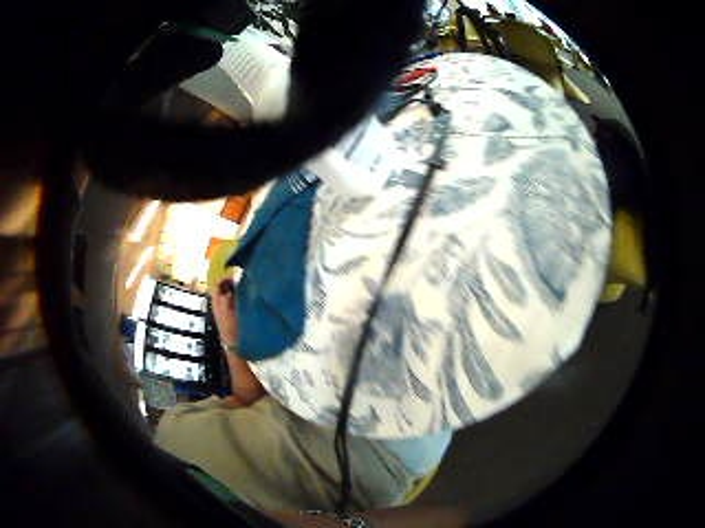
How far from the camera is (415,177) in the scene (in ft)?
0.473

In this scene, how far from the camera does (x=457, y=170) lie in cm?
11.8
